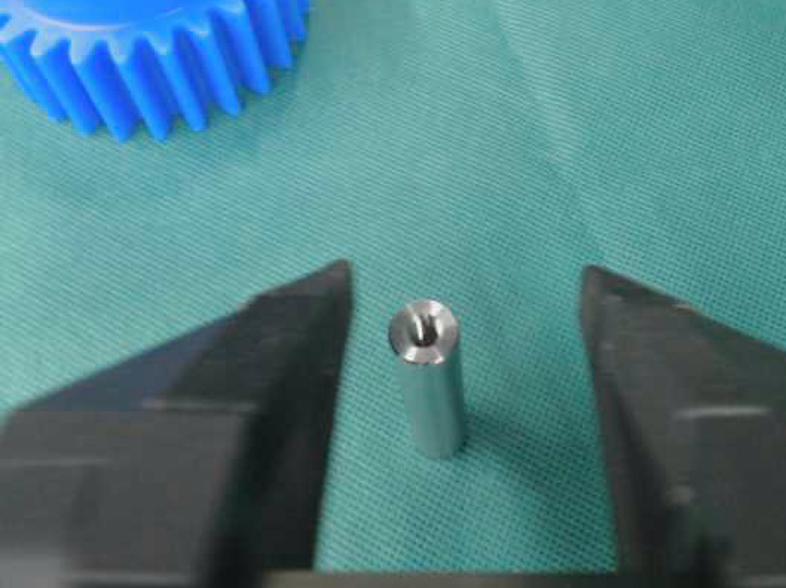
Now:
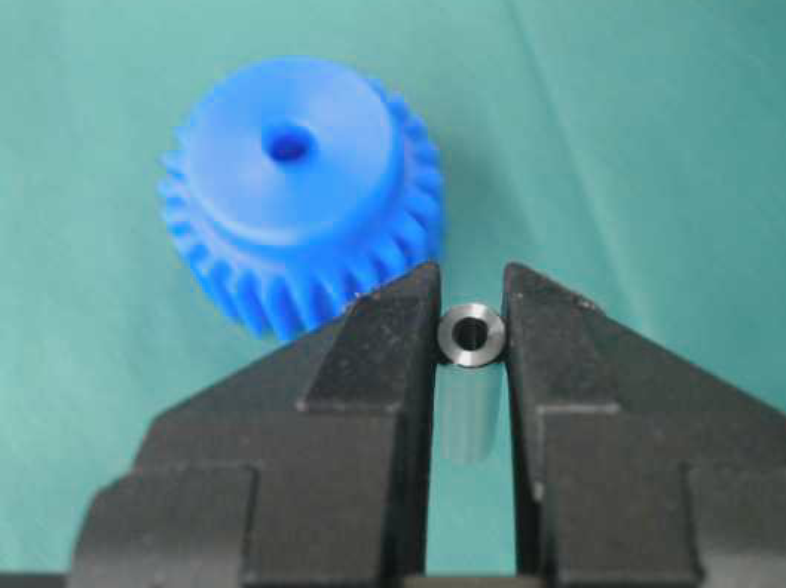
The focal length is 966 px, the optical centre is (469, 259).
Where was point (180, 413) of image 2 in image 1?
on the gripper
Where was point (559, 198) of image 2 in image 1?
out of view
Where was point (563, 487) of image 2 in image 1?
on the gripper
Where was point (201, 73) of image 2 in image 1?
out of view
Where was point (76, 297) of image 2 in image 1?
out of view
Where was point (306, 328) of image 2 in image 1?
[145, 114]
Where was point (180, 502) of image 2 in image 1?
on the gripper
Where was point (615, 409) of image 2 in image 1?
on the gripper
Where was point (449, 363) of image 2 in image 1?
moved
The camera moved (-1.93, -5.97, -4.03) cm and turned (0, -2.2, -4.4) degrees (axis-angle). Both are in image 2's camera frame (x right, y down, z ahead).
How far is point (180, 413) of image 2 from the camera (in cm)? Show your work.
In image 1: it moves with the camera, so can't triangulate
Depth by eye ≈ 9.3 cm
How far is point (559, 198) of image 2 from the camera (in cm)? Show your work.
In image 1: out of view, so can't triangulate
Depth by eye ≈ 30.4 cm
